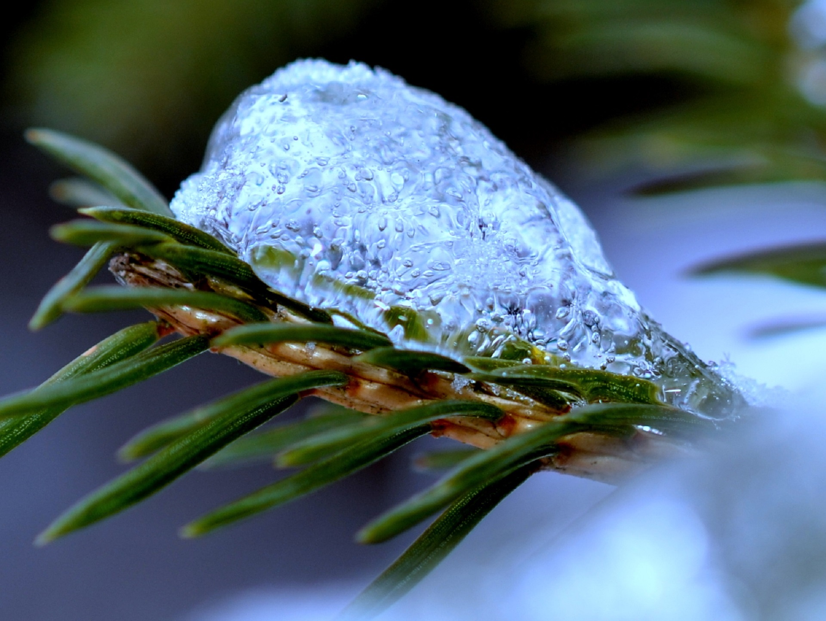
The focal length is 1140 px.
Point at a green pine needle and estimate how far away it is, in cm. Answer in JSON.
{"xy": [520, 458], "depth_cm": 4.9}
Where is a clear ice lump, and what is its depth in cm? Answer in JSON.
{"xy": [423, 229], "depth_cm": 6.0}
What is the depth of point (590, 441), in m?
0.052
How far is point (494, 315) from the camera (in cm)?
5.7
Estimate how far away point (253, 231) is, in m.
0.057
